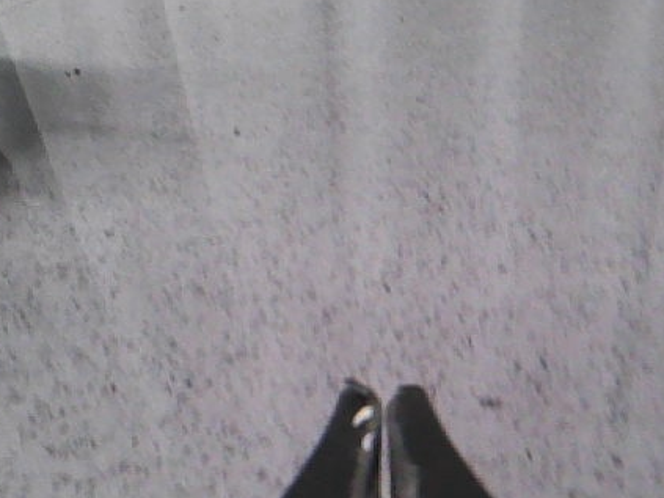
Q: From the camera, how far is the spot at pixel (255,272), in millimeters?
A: 272 millimeters
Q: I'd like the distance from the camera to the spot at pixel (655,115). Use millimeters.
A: 362 millimeters
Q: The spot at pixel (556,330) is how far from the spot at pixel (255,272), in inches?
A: 4.1 inches
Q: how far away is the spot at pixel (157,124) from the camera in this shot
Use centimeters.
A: 39.3 centimeters
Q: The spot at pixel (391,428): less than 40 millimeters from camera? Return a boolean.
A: false
